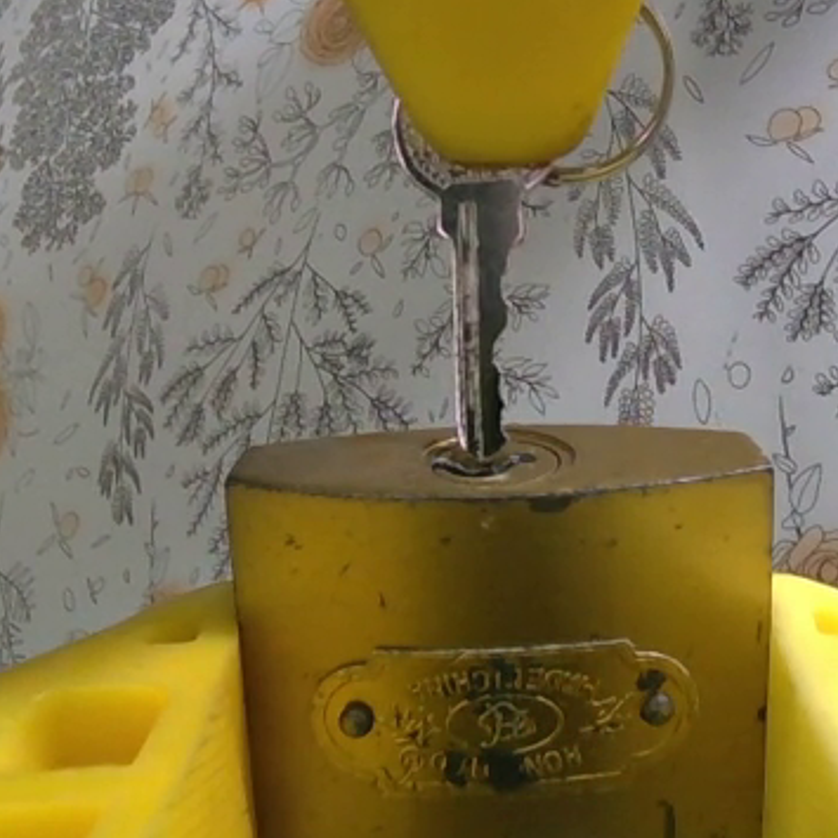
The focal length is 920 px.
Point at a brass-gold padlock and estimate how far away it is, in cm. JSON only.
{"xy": [506, 666], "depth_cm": 7.5}
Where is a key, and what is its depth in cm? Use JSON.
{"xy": [480, 218], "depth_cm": 8.7}
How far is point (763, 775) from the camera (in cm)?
6.9
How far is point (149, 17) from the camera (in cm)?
40.3
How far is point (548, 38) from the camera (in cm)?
7.5
